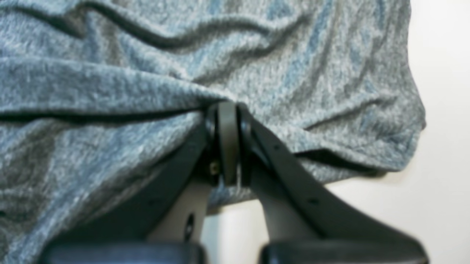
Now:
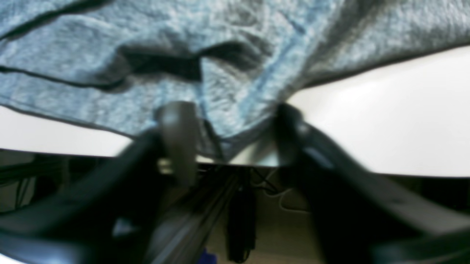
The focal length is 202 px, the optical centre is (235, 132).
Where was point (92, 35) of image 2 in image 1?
out of view
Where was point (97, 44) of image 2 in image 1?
out of view
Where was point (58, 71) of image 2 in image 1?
out of view
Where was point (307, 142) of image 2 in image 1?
on the gripper
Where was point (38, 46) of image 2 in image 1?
out of view
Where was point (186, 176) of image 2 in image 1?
on the gripper
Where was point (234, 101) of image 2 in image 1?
out of view
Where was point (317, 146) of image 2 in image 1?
on the gripper
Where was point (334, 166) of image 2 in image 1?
on the gripper
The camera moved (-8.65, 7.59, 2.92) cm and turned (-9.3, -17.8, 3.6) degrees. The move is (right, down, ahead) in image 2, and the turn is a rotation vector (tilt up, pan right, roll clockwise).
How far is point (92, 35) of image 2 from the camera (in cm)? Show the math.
Same point in image 1: out of view, so can't triangulate
Depth by eye ≈ 10.6 cm
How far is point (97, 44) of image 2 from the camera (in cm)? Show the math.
Same point in image 1: out of view, so can't triangulate
Depth by eye ≈ 10.5 cm
